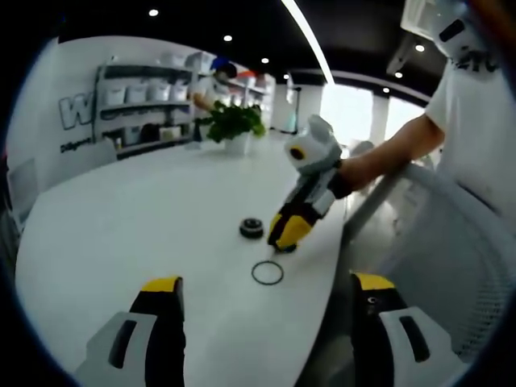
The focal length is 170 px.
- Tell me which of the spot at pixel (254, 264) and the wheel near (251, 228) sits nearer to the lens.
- The spot at pixel (254, 264).
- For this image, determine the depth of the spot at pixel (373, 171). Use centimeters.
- 25.6cm.
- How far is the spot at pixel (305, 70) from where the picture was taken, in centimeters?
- 365.8cm.
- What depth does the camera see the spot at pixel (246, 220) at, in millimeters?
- 301mm.
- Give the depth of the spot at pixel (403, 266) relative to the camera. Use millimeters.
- 143mm.
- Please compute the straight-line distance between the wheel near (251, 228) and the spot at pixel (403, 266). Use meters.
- 0.240m.
